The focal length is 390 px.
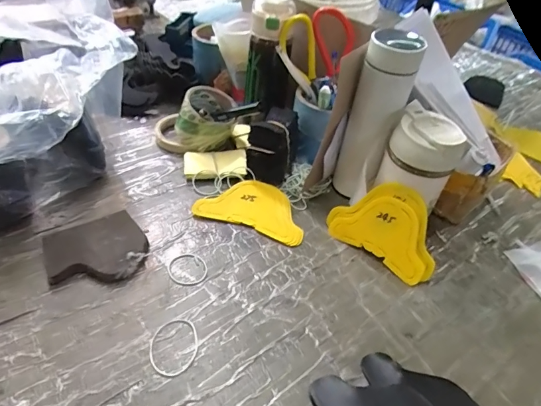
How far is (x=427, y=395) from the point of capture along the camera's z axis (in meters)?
0.376

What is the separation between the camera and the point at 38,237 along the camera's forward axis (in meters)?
0.467

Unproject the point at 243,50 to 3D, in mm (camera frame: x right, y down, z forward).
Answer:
(-44, -252, 647)

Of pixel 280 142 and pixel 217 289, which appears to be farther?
pixel 280 142

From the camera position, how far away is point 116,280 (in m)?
0.439

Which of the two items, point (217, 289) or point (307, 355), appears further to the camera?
point (217, 289)

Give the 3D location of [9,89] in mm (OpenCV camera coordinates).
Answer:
(-283, -122, 424)

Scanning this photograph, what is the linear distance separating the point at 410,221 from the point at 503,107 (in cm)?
50.5

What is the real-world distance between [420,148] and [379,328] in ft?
0.682

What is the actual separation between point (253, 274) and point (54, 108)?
0.271 m

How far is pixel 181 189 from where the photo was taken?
56.5 cm

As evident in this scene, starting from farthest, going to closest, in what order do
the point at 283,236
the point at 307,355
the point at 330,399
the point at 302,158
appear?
the point at 302,158
the point at 283,236
the point at 307,355
the point at 330,399

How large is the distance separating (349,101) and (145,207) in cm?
30.3

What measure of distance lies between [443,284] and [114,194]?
45.0 cm

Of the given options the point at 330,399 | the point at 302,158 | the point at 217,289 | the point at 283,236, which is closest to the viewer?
the point at 330,399

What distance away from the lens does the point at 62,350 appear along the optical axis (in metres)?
0.380

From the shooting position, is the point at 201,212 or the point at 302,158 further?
the point at 302,158

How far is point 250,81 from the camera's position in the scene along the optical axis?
0.644m

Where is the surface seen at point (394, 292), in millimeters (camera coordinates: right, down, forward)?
(149, 108, 470)

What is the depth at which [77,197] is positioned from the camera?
52.8 centimetres

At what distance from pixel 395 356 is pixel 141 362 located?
0.260 meters

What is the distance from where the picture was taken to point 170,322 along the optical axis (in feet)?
1.360

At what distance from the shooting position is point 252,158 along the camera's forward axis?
574 mm
